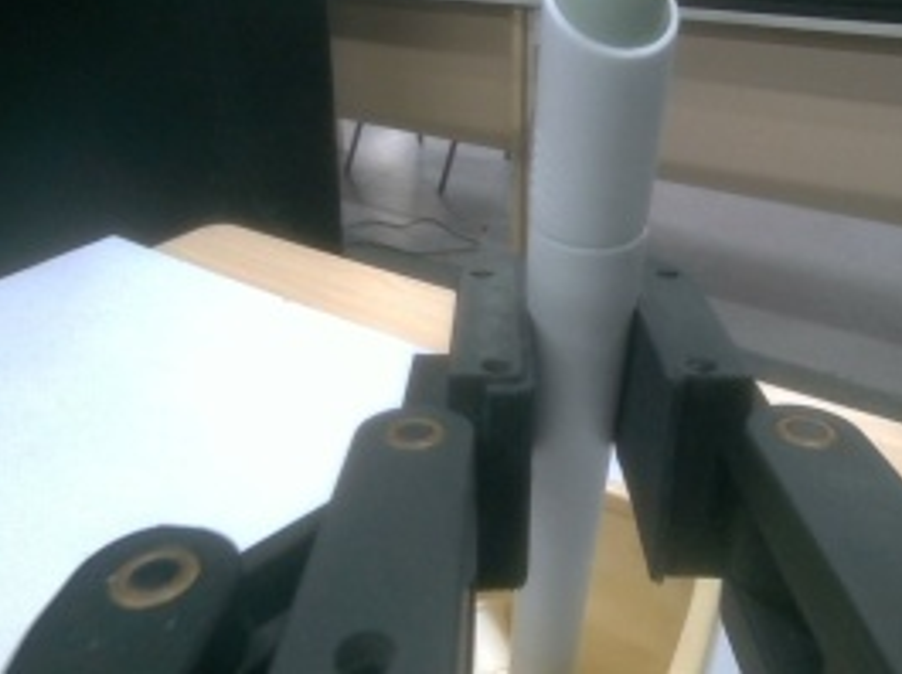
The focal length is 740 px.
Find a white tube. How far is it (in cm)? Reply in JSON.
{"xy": [593, 250], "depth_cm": 7.9}
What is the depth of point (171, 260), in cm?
54.1
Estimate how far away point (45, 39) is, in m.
1.00
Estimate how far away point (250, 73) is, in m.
1.32
